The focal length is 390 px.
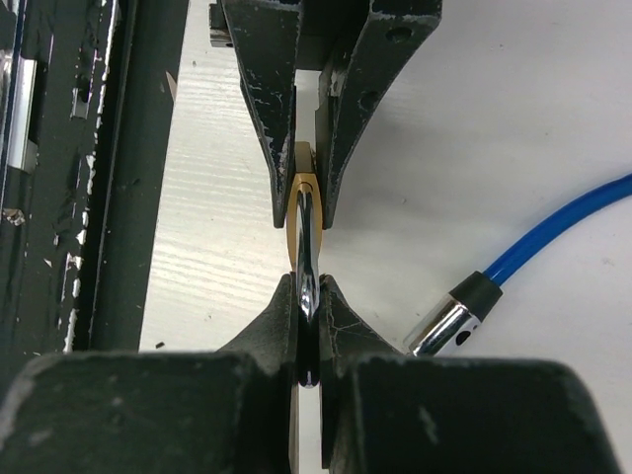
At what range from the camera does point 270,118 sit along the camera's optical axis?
144 mm

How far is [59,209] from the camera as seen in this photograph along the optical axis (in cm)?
24.8

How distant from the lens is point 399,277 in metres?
0.235

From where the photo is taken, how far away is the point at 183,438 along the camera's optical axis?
1.20 inches

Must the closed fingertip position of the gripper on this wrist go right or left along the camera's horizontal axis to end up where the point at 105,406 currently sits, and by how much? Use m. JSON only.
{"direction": "left", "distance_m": 0.016}

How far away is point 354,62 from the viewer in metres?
0.123

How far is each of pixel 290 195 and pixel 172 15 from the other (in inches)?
6.42

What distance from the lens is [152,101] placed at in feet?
0.845

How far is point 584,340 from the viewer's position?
9.01 inches

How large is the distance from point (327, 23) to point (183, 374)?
0.134 metres

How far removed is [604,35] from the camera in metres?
0.219

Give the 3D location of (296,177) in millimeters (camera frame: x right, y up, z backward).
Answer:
(-8, 27, -168)

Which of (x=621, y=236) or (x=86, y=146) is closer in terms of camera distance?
(x=621, y=236)

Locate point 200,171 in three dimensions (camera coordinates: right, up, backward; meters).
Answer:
(-0.072, 0.042, -0.242)

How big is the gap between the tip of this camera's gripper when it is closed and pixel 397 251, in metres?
0.100

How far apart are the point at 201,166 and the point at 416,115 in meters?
0.135

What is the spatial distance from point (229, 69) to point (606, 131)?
0.745ft

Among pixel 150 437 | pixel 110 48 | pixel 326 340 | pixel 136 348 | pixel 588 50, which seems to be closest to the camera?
pixel 150 437

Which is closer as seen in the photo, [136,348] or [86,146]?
[86,146]

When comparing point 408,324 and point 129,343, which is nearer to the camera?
point 408,324

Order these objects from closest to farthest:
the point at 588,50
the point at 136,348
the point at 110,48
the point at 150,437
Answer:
1. the point at 150,437
2. the point at 588,50
3. the point at 110,48
4. the point at 136,348

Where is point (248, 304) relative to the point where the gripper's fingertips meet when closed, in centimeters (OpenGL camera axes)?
(-4.1, -2.5, -9.4)

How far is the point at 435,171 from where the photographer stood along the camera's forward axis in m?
0.231

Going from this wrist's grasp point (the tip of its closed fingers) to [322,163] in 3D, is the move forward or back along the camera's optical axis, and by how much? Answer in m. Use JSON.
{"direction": "forward", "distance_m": 0.021}

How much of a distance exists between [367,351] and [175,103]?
0.720ft

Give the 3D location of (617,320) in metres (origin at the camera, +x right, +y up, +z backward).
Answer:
(0.179, -0.049, -0.227)

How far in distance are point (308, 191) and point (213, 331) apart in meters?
0.131
